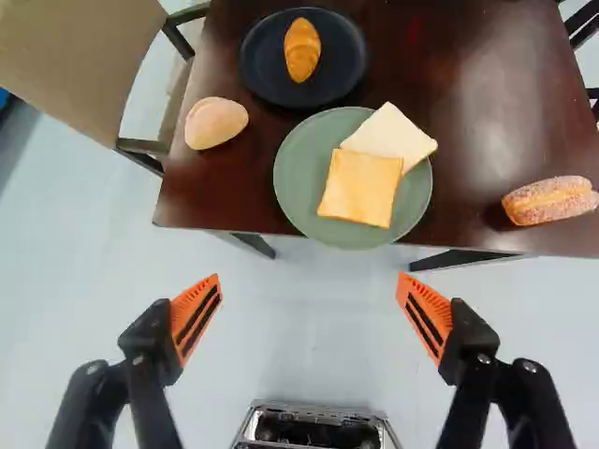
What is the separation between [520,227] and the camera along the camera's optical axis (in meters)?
0.358

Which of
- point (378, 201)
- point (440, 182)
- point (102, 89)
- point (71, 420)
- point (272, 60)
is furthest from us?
point (102, 89)

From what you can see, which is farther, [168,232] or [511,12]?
[168,232]

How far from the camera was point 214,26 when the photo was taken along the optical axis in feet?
1.555

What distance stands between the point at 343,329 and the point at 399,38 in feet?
3.322

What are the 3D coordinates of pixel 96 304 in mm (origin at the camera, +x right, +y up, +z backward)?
(-1043, -352, -1081)

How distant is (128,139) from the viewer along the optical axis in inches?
24.20

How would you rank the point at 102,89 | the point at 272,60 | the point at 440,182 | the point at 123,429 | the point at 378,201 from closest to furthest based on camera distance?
the point at 378,201 < the point at 440,182 < the point at 272,60 < the point at 102,89 < the point at 123,429

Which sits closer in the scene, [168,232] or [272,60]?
[272,60]

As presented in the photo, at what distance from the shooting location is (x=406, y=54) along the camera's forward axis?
17.37 inches

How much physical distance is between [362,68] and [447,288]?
100.1 cm

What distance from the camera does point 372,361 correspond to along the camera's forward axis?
3.231ft

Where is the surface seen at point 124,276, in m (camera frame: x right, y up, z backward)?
(-0.920, -0.216, -1.104)

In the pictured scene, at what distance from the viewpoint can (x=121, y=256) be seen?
1.124m

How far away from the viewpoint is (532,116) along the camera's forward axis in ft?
1.314

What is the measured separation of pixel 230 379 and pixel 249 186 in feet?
3.220

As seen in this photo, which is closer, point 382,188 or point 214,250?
point 382,188

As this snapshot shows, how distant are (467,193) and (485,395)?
1.219 ft

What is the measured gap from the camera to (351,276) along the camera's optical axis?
1064 millimetres

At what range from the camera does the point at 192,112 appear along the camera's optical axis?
363mm

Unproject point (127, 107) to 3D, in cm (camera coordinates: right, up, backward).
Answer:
(-108.4, 75.9, -131.7)

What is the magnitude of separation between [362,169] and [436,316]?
0.265m

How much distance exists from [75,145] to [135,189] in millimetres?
525
